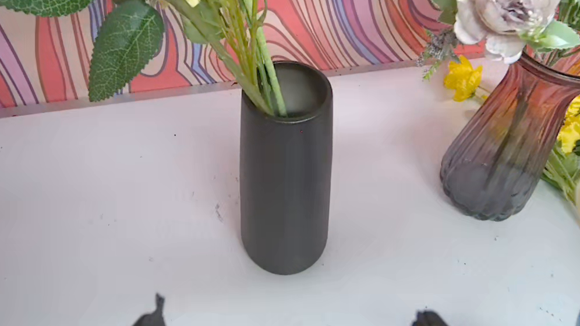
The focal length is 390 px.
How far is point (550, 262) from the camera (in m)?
0.44
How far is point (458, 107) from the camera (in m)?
0.60
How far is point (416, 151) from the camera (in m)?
0.54
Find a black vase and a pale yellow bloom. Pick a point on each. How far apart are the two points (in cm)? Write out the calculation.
Black vase: pixel (286, 144), depth ≈ 29.1 cm
Pale yellow bloom: pixel (464, 74), depth ≈ 59.9 cm
Difference across the image ≈ 28.5 cm
Depth difference = 59.9 - 29.1 = 30.8 cm
Distance = √(difference across the image² + depth difference²) = √(28.5² + 30.8²) = 42.0 cm
